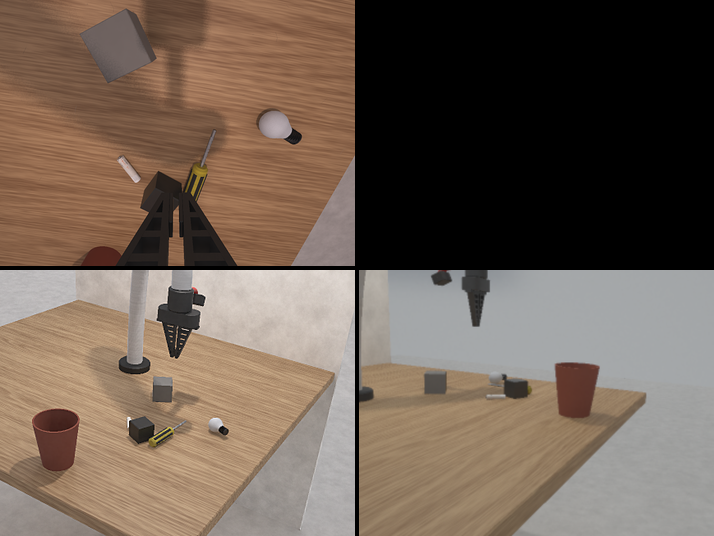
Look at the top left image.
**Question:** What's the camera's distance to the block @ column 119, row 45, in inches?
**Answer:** About 7.6 inches.

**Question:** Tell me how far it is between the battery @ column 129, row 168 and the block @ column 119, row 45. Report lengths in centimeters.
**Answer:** About 16.4 centimeters.

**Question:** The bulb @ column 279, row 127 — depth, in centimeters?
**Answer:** About 24.0 centimeters.

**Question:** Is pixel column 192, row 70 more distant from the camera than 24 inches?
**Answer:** No.

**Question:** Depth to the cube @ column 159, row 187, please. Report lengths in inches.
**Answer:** About 10.8 inches.

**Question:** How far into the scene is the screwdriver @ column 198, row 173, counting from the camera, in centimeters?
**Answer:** About 28.0 centimeters.

